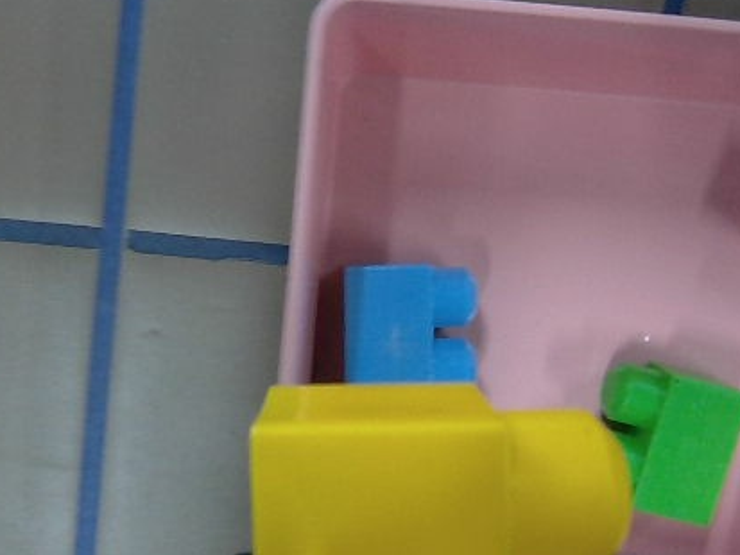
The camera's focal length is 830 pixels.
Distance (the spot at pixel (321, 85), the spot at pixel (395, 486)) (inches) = 6.5
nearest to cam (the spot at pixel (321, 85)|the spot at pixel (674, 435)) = spot at pixel (321, 85)
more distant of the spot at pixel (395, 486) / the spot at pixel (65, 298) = spot at pixel (65, 298)
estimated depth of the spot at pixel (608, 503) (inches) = 5.2
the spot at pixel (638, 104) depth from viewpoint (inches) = 14.1
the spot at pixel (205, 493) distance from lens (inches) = 14.4
